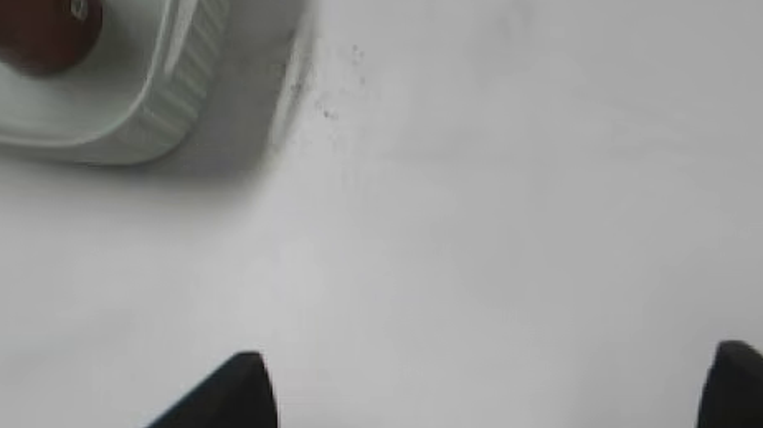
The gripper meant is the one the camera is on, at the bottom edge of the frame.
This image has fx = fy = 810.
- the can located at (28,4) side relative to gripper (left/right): Left
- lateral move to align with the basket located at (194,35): Left 11.8 cm
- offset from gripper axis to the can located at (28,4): Left 18.6 cm, then up 2.5 cm
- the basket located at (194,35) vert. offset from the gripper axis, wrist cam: Up 1.3 cm
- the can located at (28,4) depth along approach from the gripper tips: 25.3 cm
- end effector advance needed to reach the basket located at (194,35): 24.6 cm
